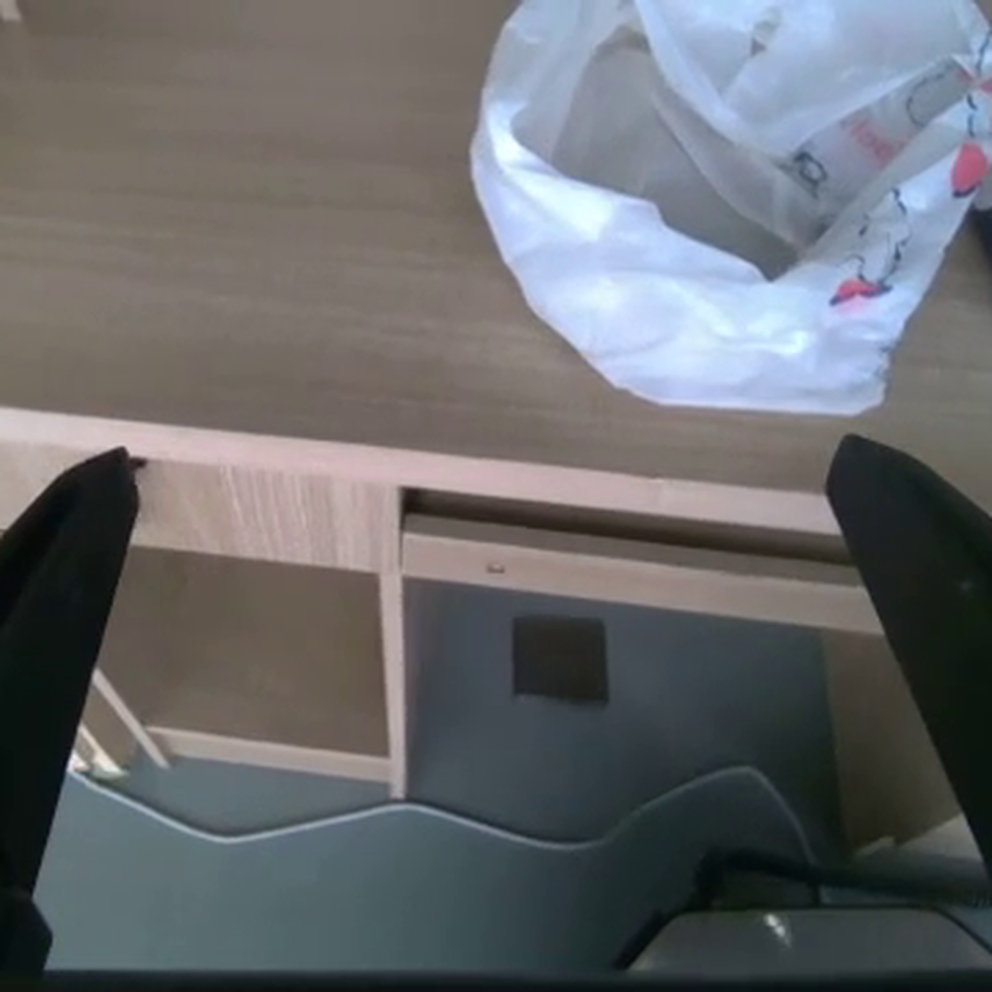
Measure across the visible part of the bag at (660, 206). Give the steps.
Physical span ≈ 23.8 cm
Endpoints: (483, 206), (965, 206)
Span in pixels = 965 - 483 = 482 px
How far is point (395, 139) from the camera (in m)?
0.541
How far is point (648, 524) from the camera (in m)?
0.512
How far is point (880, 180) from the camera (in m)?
0.451
